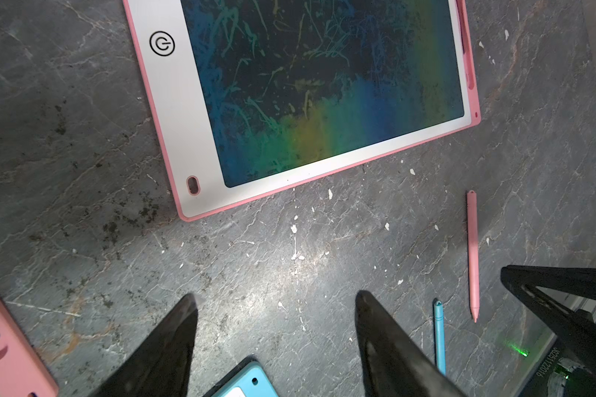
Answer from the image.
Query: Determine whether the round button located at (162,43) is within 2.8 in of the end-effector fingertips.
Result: no
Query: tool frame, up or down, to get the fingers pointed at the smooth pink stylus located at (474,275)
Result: down
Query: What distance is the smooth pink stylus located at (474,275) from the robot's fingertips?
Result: about 9.6 in
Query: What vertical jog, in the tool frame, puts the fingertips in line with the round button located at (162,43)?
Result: up 3.3 in
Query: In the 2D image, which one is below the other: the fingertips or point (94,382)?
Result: point (94,382)
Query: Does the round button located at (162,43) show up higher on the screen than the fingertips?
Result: yes
